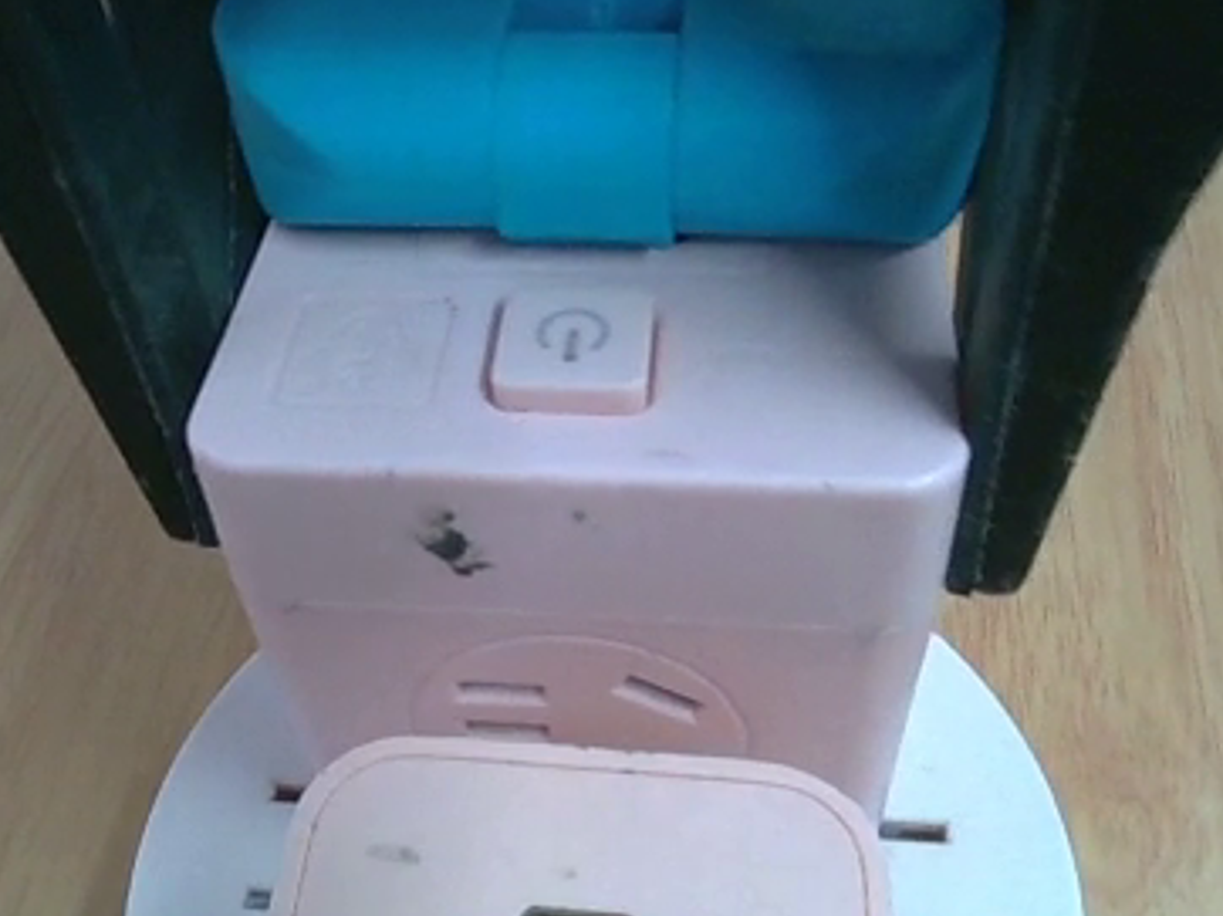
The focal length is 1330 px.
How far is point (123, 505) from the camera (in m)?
0.211
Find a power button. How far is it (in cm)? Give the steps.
Pixel: (569, 349)
Edge pixels: (491, 351), (653, 351)
Size in pixels = 653 - 491 = 162 px
True size ~ 1.2 cm
Distance = focal length * true size / size in pixels = 1330 * 1.2 / 162 = 9.9 cm
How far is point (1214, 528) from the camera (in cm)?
20.0
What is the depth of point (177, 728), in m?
0.187
